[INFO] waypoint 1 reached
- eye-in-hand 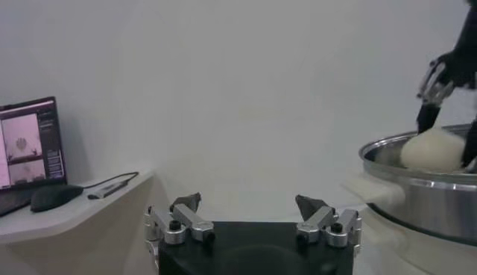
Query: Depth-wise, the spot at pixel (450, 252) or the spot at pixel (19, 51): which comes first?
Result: The spot at pixel (450, 252) and the spot at pixel (19, 51) differ in depth, and the closer of them is the spot at pixel (450, 252).
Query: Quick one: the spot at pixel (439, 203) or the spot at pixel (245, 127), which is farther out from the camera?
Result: Comparing how far the spot at pixel (245, 127) and the spot at pixel (439, 203) are from the camera, the farther is the spot at pixel (245, 127).
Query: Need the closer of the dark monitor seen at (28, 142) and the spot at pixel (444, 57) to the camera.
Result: Of the two, the dark monitor seen at (28, 142) and the spot at pixel (444, 57), the one nearest the camera is the spot at pixel (444, 57).
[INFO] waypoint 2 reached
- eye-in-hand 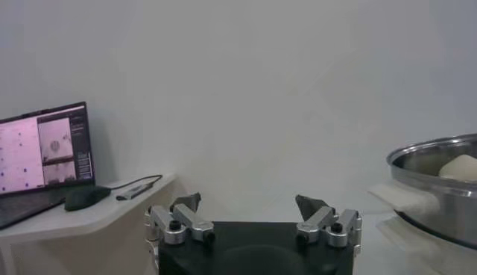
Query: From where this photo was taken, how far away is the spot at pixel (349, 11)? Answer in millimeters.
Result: From the look of it, the spot at pixel (349, 11) is 644 mm from the camera.
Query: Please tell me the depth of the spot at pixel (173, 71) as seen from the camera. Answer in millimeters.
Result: From the viewpoint of this photo, the spot at pixel (173, 71) is 728 mm away.
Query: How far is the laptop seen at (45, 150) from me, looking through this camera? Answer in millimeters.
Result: The laptop seen at (45, 150) sits 739 mm from the camera.
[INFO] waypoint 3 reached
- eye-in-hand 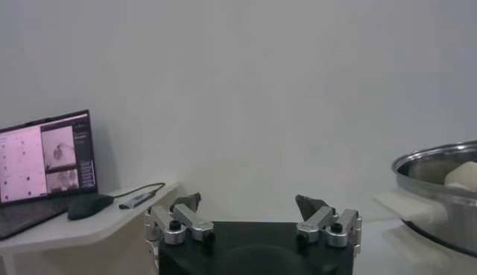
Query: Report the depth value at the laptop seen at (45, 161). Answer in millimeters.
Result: The laptop seen at (45, 161) appears at a camera distance of 743 mm.
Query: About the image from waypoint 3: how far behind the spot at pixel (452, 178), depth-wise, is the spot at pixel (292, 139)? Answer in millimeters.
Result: From the camera, the spot at pixel (292, 139) is more distant than the spot at pixel (452, 178) by 290 mm.
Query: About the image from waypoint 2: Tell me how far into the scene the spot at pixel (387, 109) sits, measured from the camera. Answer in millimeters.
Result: The depth of the spot at pixel (387, 109) is 646 mm.
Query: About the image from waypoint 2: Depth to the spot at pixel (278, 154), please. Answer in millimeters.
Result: The distance from the camera to the spot at pixel (278, 154) comes out to 703 mm.
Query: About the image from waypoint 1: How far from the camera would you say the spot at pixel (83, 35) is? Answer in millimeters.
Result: Along the camera's viewing axis, the spot at pixel (83, 35) is 713 mm out.
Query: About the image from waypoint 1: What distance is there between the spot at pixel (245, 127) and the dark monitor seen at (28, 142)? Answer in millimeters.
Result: As the crow flies, the spot at pixel (245, 127) to the dark monitor seen at (28, 142) is 616 mm.
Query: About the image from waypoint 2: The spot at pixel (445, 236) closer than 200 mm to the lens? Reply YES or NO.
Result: NO
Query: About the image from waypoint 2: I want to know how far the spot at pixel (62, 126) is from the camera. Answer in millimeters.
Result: From the lens, the spot at pixel (62, 126) is about 727 mm away.
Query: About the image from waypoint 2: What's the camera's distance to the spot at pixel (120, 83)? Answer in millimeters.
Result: Relative to the camera, the spot at pixel (120, 83) sits at a depth of 757 mm.
